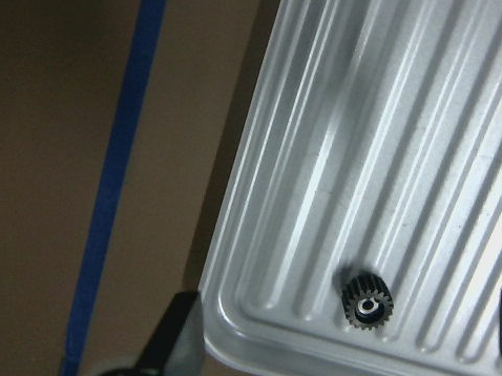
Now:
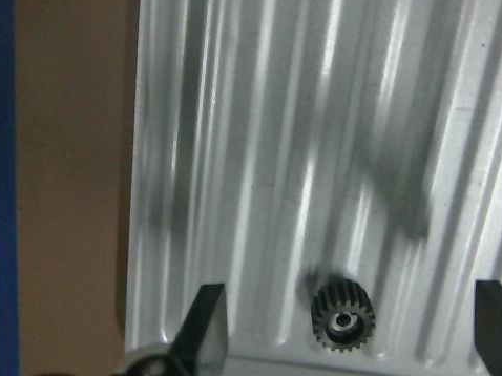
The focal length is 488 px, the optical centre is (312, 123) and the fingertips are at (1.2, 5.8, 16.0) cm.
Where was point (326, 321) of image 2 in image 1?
[355, 304]
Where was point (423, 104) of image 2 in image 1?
[456, 148]
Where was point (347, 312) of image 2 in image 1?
[372, 299]
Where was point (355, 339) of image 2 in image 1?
[376, 320]
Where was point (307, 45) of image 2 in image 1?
[379, 91]
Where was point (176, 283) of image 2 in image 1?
[239, 259]
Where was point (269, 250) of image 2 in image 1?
[318, 242]
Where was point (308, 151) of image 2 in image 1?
[363, 170]
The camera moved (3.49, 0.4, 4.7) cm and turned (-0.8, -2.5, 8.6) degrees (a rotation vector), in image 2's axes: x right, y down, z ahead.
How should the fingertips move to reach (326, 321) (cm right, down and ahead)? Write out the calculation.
In image 1: (355, 304)
Lens distortion: small
Corrected for the turn = (355, 304) rotated by (0.8, 2.5, -8.6) degrees = (402, 287)
Shift in x = 402 − 326 = 76 px
Pixels from centre = 402 − 312 = 90 px
Depth = (focal length × move right − pixels from centre × move ahead) / shift = (488 × 3.49 − 90 × 4.7) / 76 = (1703.12 − 423) / 76 = 1280.12 / 76 = 16.8 cm
Right of the camera = (x − centre x) × depth / focal length = (326 − 312) × 16.8 / 488 = 0.5 cm
Down from the camera = (y − centre y) × depth / focal length = (321 − 123) × 16.8 / 488 = 6.8 cm
Offset = (right, down, depth) − fingertips = (0.5, 6.8, 16.8) − (1.2, 5.8, 16.0) = (-0.7, 1.0, 0.8) cm
Is that point where the fingertips would close? maybe
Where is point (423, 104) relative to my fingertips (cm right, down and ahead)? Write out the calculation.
In image 1: (456, 148)
Lens distortion: small
Corrected for the turn = (456, 148) rotated by (0.8, 2.5, -8.6) degrees = (481, 118)
Shift in x = 481 − 423 = 58 px
Pixels from centre = 481 − 312 = 169 px
Depth = (focal length × move right − pixels from centre × move ahead) / shift = (488 × 3.49 − 169 × 4.7) / 58 = (1703.12 − 794.3) / 58 = 908.82 / 58 = 15.7 cm
Right of the camera = (x − centre x) × depth / focal length = (423 − 312) × 15.7 / 488 = 3.6 cm
Down from the camera = (y − centre y) × depth / focal length = (104 − 123) × 15.7 / 488 = -0.6 cm
Offset = (right, down, depth) − fingertips = (3.6, -0.6, 15.7) − (1.2, 5.8, 16.0) = (2.4, -6.4, -0.3) cm
Is that point where the fingertips would close? no
